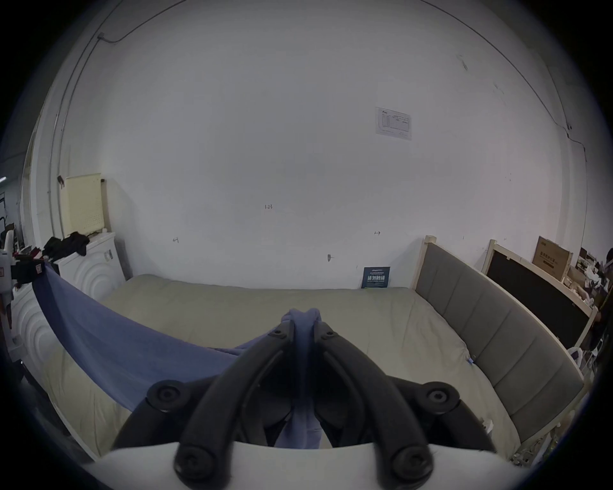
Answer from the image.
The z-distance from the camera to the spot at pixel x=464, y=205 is 91.5 cm.
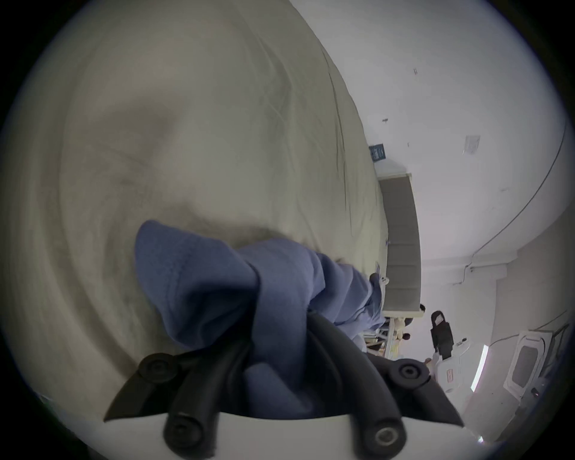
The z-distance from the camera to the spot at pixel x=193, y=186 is 7.4 cm.
